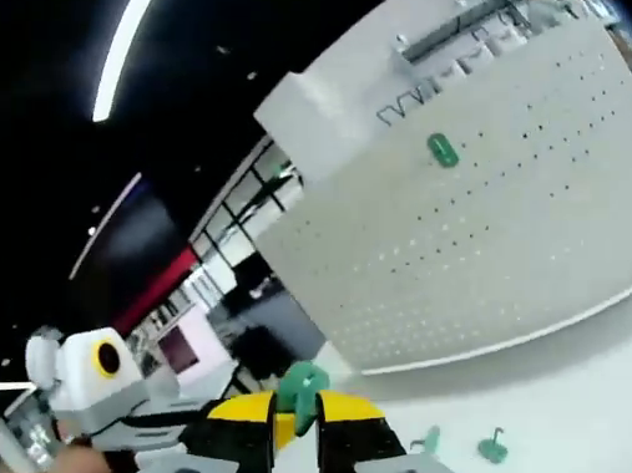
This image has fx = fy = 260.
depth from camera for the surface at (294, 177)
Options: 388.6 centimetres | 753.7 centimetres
388.6 centimetres
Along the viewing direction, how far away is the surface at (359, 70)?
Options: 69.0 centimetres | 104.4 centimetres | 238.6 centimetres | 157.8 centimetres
238.6 centimetres
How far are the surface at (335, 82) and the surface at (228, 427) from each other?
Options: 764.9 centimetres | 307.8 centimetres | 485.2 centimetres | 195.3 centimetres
307.8 centimetres
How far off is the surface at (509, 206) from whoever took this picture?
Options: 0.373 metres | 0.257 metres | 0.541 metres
0.257 metres
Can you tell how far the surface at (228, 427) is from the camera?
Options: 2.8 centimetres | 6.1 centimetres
6.1 centimetres
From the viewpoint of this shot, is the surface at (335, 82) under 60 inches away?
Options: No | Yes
No
